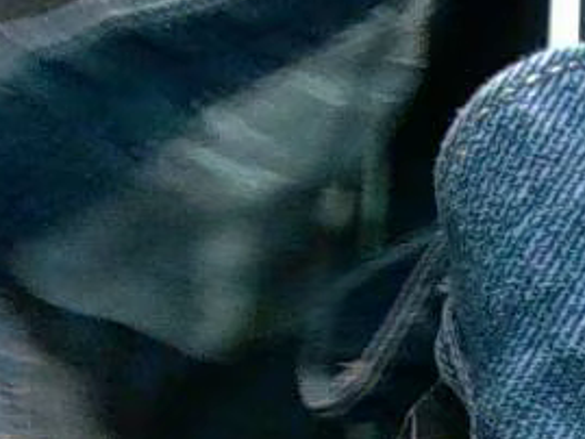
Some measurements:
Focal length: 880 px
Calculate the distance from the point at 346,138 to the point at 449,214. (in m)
Roughly 0.096 m.
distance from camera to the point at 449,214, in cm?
Estimated at 8.6 cm.
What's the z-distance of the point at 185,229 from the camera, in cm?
The point at 185,229 sits about 19.2 cm away.
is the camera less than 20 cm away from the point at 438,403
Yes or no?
yes
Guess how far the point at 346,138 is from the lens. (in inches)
Somewhere near 7.1 in.
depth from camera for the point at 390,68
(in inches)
I'd estimate 6.4 in.
